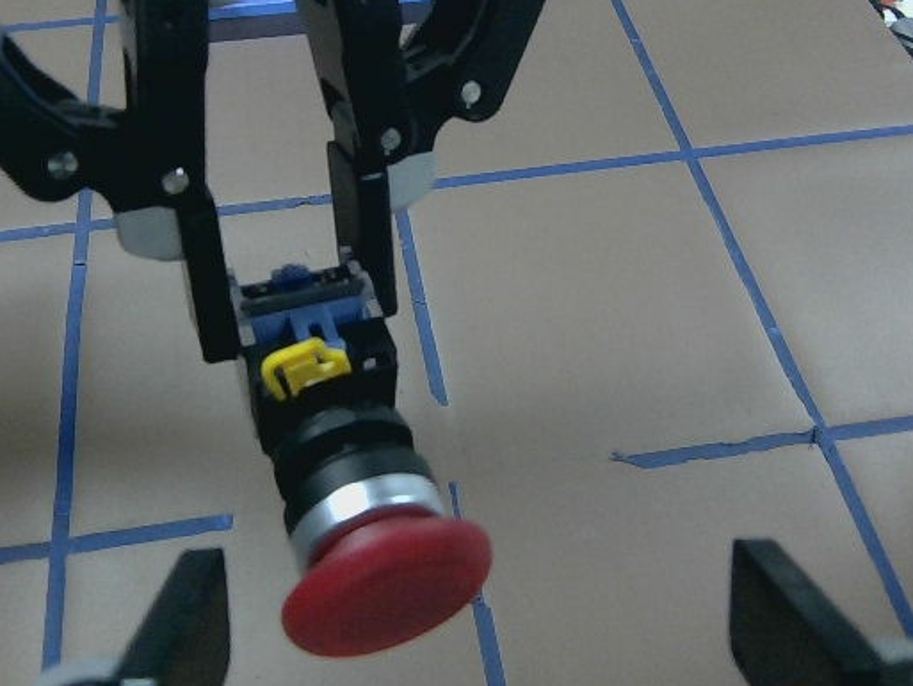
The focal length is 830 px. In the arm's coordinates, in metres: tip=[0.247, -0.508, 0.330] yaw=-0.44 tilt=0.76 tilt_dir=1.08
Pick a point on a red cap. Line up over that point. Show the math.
Red cap: at (383, 603)
Spot straight below the gripper: (472, 574)
Offset right in the image ≈ -0.018 m
Offset up in the image ≈ -0.005 m
Image right, in the arm's axes = (cos(yaw), sin(yaw)) = (cos(-0.44), sin(-0.44)) = (0.905, -0.426)
Image up, in the arm's axes = (-sin(yaw), cos(yaw)) = (0.426, 0.905)
Move = offset right * image right + offset up * image up = -0.018 * (0.905, -0.426) + (-0.005) * (0.426, 0.905) = (-0.018, 0.003) m
Target = tip + move = (0.247, -0.508) + (-0.018, 0.003) = (0.229, -0.505) m
Distance to move = sqrt((-0.018)^2 + 0.003^2) = 0.018 m
Lined up before moving (within 0.02 m)? 0.018 < 0.02, so yes
